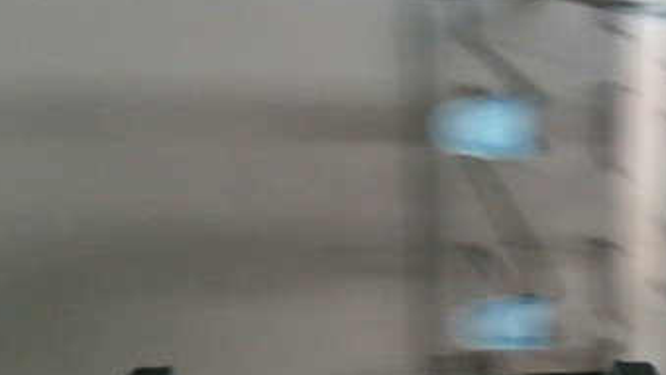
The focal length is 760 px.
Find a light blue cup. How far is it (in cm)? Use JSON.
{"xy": [490, 124], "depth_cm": 26.1}
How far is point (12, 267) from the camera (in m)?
0.407
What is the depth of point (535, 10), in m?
0.408
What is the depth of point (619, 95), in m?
0.419
